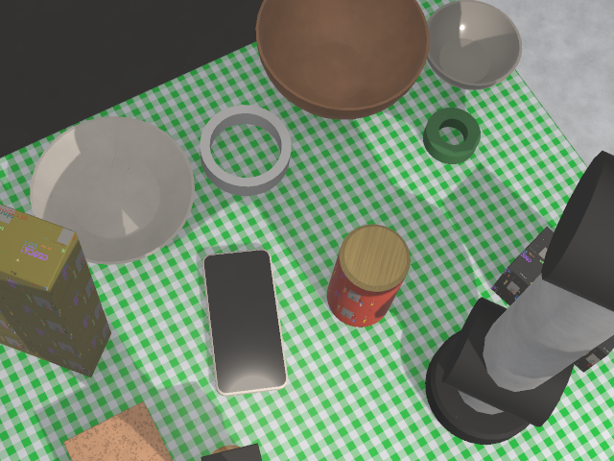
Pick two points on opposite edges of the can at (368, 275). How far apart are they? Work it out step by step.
Actual span ≈ 6.4 cm
Endpoints: (334, 265), (400, 286)
Span in pixels = √((400 - 334)² + (286 - 265)²) = 69 px
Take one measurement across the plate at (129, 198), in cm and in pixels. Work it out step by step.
Actual span ≈ 16.4 cm
Endpoints: (57, 137), (173, 236)
Span in pixels = √((173 - 57)² + (236 - 137)²) = 153 px
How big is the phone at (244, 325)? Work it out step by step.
Actual span ≈ 14.6 cm
Endpoints: (237, 251), (252, 392)
Span in pixels = √((252 - 237)² + (392 - 251)²) = 142 px
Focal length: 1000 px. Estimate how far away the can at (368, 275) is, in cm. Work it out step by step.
Distance = focal length × actual span / span in pixels = 1000 × 6.4 / 69 = 92.8 cm
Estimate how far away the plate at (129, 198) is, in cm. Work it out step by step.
Distance = focal length × actual span / span in pixels = 1000 × 16.4 / 153 = 107.2 cm
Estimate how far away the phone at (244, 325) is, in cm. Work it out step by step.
Distance = focal length × actual span / span in pixels = 1000 × 14.6 / 142 = 102.8 cm
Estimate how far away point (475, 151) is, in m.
1.10
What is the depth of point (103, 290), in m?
1.01
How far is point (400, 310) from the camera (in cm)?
102.5
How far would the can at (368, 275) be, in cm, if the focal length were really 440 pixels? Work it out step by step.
Distance = focal length × actual span / span in pixels = 440 × 6.4 / 69 = 40.8 cm
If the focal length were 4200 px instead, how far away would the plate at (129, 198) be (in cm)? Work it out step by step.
Distance = focal length × actual span / span in pixels = 4200 × 16.4 / 153 = 450.2 cm
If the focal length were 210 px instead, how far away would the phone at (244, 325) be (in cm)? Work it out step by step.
Distance = focal length × actual span / span in pixels = 210 × 14.6 / 142 = 21.6 cm
